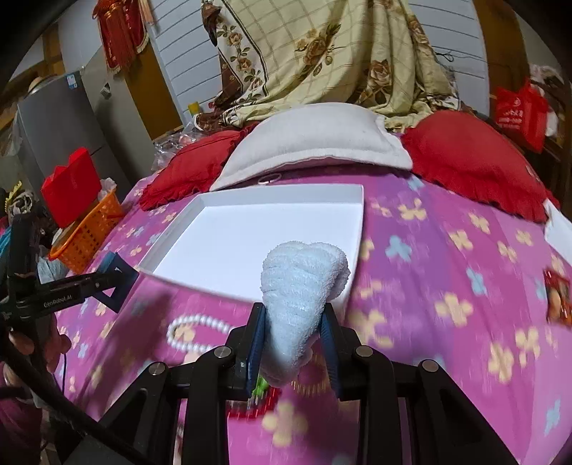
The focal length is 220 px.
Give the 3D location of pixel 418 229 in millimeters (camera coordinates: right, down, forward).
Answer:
(178, -34, 264)

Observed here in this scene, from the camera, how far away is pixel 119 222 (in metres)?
0.559

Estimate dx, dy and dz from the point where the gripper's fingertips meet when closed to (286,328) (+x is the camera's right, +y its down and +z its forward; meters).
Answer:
(-0.002, 0.001, -0.022)

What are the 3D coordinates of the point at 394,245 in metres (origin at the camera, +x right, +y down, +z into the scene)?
(0.134, -0.011, 0.256)

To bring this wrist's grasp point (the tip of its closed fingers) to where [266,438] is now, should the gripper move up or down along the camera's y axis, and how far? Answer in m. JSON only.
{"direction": "down", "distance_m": 0.127}

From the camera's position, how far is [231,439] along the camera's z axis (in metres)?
0.147

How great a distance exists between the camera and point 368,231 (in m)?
0.285

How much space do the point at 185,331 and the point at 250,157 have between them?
36.1cm

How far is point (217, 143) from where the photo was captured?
531 millimetres

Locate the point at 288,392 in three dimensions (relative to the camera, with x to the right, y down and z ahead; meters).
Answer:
(0.000, 0.127, 0.174)

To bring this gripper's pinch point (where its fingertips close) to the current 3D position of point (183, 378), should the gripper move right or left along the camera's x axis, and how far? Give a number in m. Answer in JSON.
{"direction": "left", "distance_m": 0.039}

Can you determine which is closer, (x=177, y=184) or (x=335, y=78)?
(x=177, y=184)

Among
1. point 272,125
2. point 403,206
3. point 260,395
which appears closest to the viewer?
point 260,395

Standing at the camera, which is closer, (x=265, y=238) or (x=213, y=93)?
(x=265, y=238)

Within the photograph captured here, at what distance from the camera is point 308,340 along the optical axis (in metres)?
0.108

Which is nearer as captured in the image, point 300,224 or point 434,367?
point 434,367

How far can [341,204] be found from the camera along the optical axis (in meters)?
0.339

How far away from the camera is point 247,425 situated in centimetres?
15.7

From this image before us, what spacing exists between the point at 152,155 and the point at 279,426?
5.869ft

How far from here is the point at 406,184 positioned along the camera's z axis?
0.332 m

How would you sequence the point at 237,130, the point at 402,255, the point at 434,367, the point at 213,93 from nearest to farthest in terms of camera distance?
the point at 434,367
the point at 402,255
the point at 237,130
the point at 213,93

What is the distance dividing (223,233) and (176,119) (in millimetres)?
1232

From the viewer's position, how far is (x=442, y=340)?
16.2 cm

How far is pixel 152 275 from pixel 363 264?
12.17 inches

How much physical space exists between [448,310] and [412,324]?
0.046 metres

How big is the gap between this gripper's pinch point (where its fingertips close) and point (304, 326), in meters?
0.025

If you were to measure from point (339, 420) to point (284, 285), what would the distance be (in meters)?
0.135
